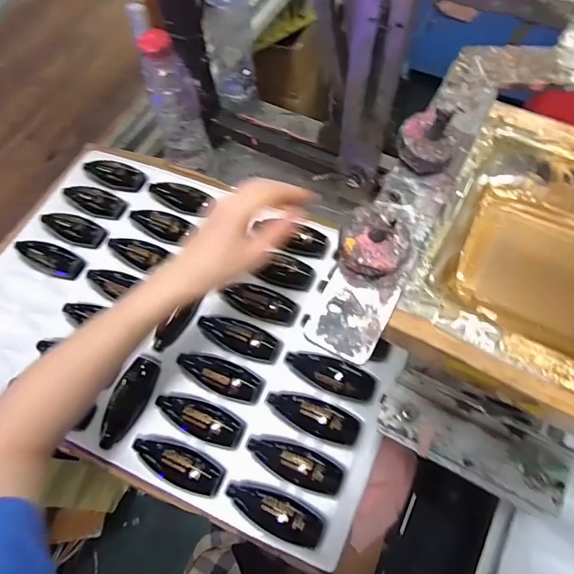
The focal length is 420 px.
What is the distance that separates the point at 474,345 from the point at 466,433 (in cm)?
16.8

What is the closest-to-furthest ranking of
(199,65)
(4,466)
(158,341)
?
(4,466) → (158,341) → (199,65)

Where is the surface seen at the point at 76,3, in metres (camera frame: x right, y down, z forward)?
(-0.474, -0.638, 0.939)

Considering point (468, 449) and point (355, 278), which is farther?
point (468, 449)

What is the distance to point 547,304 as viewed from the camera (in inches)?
8.55

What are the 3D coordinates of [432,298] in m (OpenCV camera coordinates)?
(0.070, 0.006, 0.200)

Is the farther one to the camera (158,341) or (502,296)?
(158,341)

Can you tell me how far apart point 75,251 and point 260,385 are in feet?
1.05

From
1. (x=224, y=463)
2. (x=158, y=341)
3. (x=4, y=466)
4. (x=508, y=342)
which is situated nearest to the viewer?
(x=508, y=342)

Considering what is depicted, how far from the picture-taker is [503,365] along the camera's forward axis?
185 millimetres

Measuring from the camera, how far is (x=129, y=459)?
0.46 meters

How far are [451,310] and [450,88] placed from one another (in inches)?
5.57

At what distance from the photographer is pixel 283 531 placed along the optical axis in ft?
1.38

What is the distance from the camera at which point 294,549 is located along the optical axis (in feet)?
1.36

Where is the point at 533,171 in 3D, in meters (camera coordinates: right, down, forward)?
(0.142, -0.066, 0.240)

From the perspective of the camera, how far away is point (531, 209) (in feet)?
0.80

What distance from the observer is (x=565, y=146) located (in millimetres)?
235

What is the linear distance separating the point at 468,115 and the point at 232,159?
479mm

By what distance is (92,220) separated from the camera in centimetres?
58.7

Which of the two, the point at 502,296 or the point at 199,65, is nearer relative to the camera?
the point at 502,296

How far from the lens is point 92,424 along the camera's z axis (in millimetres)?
473

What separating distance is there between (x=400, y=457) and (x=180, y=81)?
0.52 m

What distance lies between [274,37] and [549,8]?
116.5 cm
